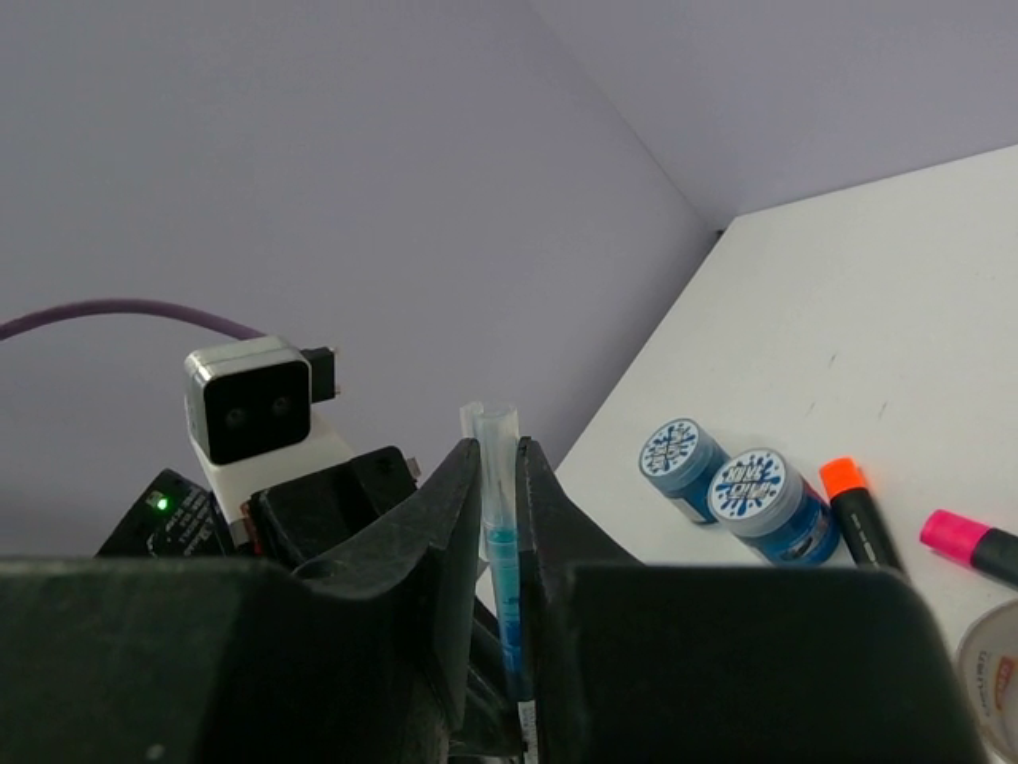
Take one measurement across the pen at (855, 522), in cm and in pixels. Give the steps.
Real span: about 2.6 cm
Edges: (841, 528), (878, 513)
Span in pixels = sqrt((878 - 841)^2 + (528 - 513)^2) = 40 px
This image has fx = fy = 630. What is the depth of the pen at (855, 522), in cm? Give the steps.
Distance from the camera = focal length * real span / span in pixels = 630 * 2.6 / 40 = 41.0 cm
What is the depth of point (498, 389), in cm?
80.3
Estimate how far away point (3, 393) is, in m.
0.570
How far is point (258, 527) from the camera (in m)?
0.226
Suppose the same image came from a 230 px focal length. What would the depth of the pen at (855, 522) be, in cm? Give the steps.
Distance from the camera = focal length * real span / span in pixels = 230 * 2.6 / 40 = 14.9 cm
